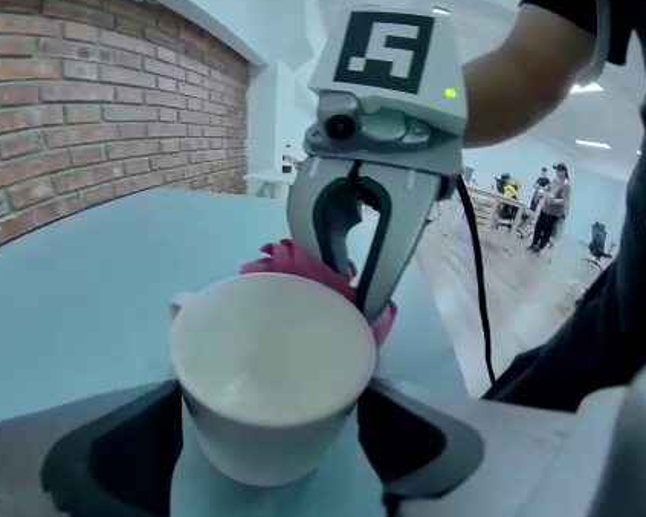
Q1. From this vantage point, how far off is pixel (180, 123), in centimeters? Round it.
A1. 71 cm.

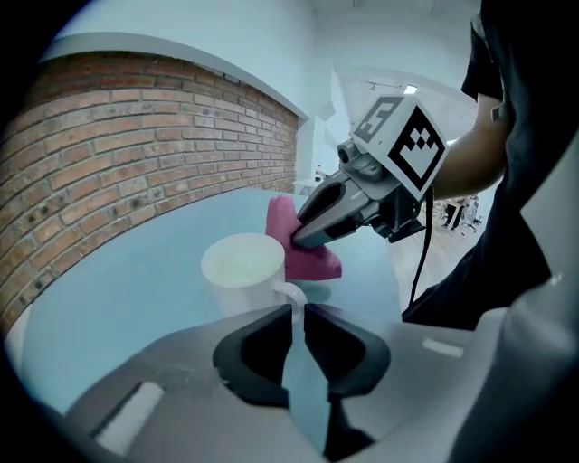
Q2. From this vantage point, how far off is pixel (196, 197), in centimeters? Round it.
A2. 58 cm.

